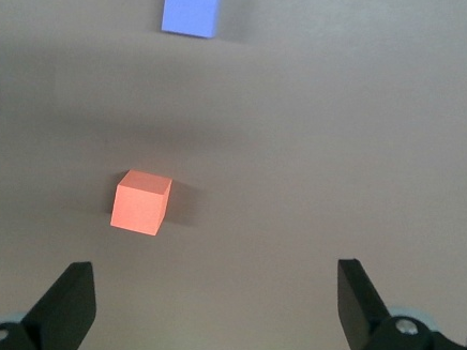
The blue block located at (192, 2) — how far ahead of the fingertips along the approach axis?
Looking down the gripper's axis, the fingertips are behind the blue block located at (192, 2) by 34 cm.
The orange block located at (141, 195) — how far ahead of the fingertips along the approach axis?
Looking down the gripper's axis, the fingertips are behind the orange block located at (141, 195) by 37 cm.
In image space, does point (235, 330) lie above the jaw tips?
No.
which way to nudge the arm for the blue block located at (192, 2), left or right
Compared with the jaws, the blue block located at (192, 2) is off to the left.
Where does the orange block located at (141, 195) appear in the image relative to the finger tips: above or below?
The orange block located at (141, 195) appears above the finger tips in the image.
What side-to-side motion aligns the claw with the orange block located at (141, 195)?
The off-center distance of the orange block located at (141, 195) from the gripper centerline is 12 cm to the left.
